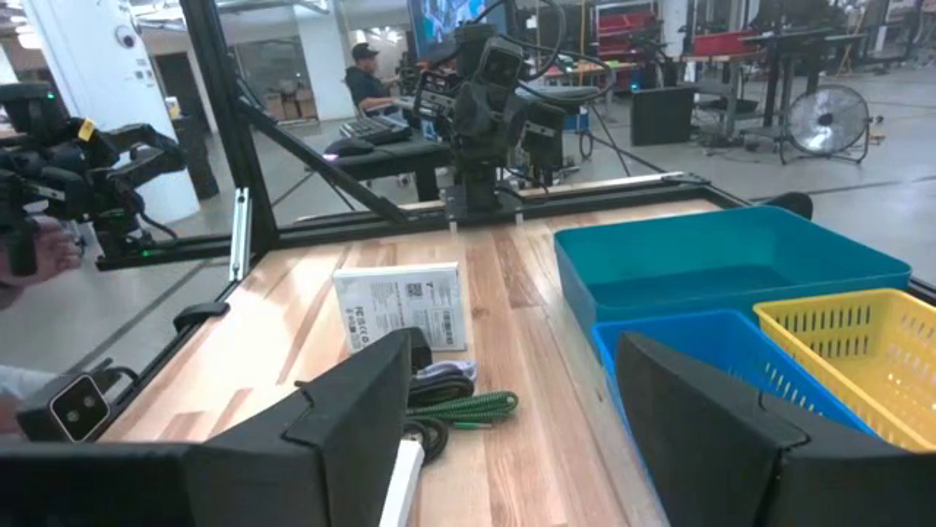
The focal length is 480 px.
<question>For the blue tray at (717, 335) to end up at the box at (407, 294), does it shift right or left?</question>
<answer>left</answer>
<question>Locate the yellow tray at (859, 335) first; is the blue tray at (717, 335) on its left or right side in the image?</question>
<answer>left</answer>
